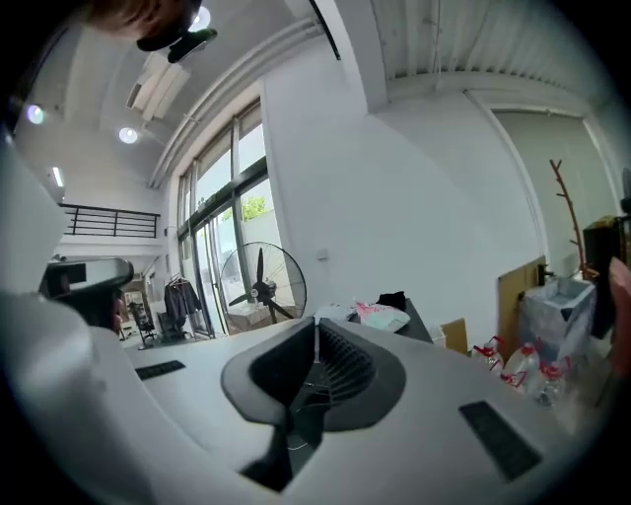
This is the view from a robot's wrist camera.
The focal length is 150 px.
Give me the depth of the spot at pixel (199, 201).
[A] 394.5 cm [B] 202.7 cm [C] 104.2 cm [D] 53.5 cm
[B]
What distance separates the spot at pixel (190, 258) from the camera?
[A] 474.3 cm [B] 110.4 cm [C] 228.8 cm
[C]
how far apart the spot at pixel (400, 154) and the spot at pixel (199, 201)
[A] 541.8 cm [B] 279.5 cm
[B]
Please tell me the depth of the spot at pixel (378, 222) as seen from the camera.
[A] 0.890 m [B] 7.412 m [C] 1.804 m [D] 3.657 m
[A]
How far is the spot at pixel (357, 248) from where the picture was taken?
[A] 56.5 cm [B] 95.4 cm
[B]
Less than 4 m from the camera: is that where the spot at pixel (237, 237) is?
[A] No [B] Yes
[B]
